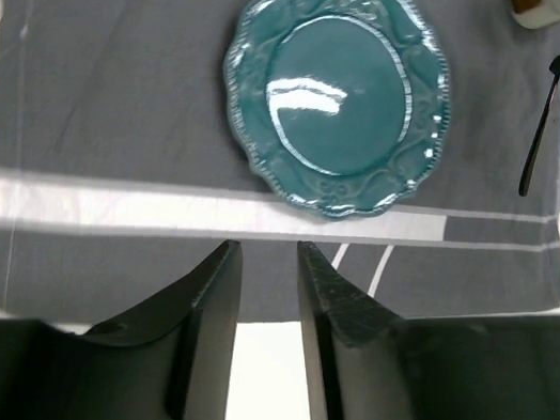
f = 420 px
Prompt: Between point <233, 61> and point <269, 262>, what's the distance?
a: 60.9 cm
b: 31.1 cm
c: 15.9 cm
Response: c

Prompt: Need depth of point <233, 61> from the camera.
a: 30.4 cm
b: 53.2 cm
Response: a

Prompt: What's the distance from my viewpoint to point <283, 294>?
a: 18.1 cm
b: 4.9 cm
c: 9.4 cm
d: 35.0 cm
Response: d

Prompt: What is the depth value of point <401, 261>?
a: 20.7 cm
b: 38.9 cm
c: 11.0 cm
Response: b

